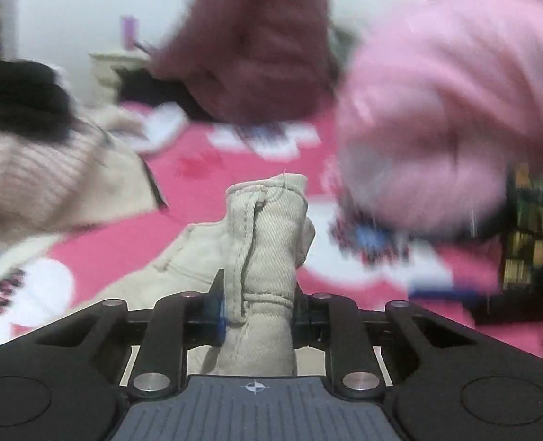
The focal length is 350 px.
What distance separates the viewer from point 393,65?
1.221 ft

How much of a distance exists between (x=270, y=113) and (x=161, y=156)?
0.994ft

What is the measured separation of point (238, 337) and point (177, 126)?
69.1 cm

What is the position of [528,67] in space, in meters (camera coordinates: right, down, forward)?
(0.294, -0.165, 0.295)

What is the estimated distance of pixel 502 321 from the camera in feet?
1.030

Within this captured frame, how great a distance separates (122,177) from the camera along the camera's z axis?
465mm

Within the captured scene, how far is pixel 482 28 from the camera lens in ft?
1.027

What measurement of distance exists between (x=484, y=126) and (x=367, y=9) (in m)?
1.062

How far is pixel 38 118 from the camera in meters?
0.355

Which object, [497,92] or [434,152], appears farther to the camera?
[434,152]

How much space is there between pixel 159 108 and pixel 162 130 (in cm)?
19.9

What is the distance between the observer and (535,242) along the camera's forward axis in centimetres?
36.0

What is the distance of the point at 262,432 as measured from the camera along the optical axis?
2.04 inches

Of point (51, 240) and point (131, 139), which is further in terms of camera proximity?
point (131, 139)

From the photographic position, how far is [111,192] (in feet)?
1.459

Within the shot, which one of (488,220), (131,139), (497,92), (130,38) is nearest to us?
(497,92)

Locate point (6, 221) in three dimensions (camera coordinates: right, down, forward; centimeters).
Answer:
(-33.1, 0.8, 35.3)

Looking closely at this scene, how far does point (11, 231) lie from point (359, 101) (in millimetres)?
460

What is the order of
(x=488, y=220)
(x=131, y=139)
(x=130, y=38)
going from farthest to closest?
(x=130, y=38), (x=131, y=139), (x=488, y=220)

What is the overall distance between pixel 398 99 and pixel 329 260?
7.95 inches

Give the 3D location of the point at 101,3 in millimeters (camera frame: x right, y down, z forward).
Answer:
(-859, -1091, 1391)

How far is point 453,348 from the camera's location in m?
0.069
